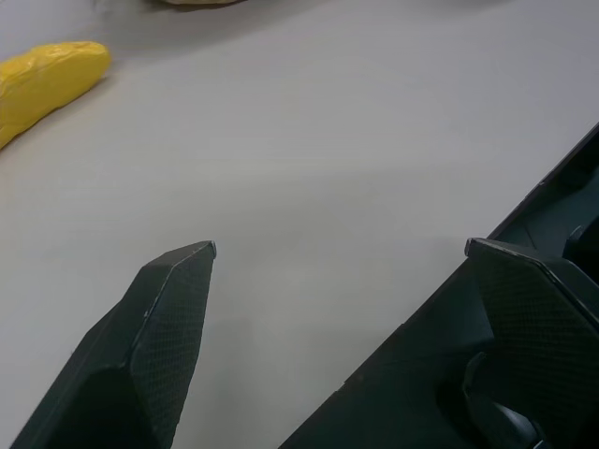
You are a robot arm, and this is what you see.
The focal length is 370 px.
What is the depth value of the banana located at (x=49, y=82)?

Approximately 20.2 cm.

Is the separation between pixel (x=71, y=86) and the camera under 40 cm? Write 1 for yes and 0 for no.

1

Guess how far pixel (x=562, y=151) is from the lens.

The camera is 13.9 cm from pixel (x=562, y=151).

How far from the camera would you say pixel (x=330, y=356) is?

The depth is 11.3 cm.

Tell me how far it is between pixel (x=533, y=185) and the banana located at (x=49, y=82).

Close to 24.4 cm.

